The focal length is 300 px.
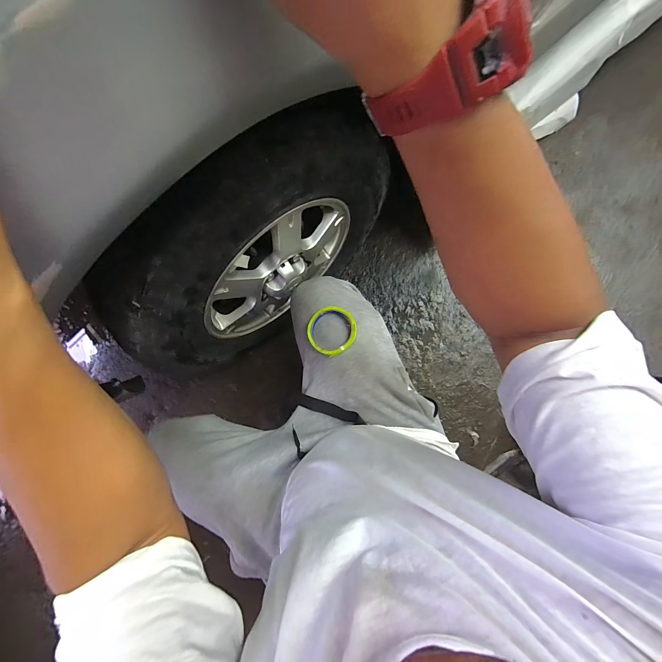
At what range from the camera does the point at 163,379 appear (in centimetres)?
96.9

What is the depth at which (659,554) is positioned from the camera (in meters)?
0.156

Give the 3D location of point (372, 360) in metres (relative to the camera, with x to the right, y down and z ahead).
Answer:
(0.079, 0.055, 0.561)

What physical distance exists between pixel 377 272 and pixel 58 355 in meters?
0.818

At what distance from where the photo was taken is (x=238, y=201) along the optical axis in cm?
36.7

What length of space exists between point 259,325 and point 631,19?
1058mm

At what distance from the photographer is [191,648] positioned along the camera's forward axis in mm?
204

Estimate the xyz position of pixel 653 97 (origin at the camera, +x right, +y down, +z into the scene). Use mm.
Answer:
(885, -642, 820)

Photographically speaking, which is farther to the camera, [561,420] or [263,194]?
[263,194]

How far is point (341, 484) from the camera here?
38.8cm

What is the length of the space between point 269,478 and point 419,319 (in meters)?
0.590

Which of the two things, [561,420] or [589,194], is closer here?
[561,420]

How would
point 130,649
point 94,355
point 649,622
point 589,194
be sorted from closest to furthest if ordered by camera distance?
point 649,622 → point 130,649 → point 589,194 → point 94,355

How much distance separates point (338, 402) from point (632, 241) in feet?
3.067

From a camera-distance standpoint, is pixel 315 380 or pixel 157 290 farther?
pixel 315 380

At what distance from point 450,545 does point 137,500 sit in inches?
9.54

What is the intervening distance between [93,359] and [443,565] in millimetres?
1154

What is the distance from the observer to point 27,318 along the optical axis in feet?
0.542

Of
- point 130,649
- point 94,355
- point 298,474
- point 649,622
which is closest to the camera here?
point 649,622

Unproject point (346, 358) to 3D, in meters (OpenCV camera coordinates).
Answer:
(0.030, 0.051, 0.563)

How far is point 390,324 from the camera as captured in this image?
35.36 inches

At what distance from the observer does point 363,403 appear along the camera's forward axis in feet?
1.812

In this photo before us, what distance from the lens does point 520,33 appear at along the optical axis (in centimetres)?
12.1
